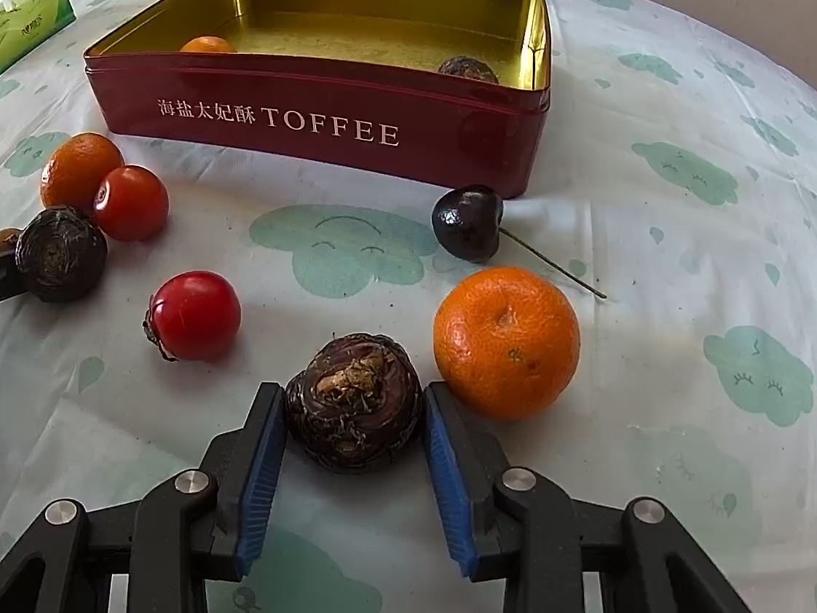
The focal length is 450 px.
Operator: What's the actual width across the dark purple knobbly fruit at (357, 400)?
Robot: The dark purple knobbly fruit at (357, 400) is approximately 37 mm in width.
Operator: Work out how far the orange at (507, 341) is from the camera's viewpoint.
Robot: The orange at (507, 341) appears at a camera distance of 106 mm.
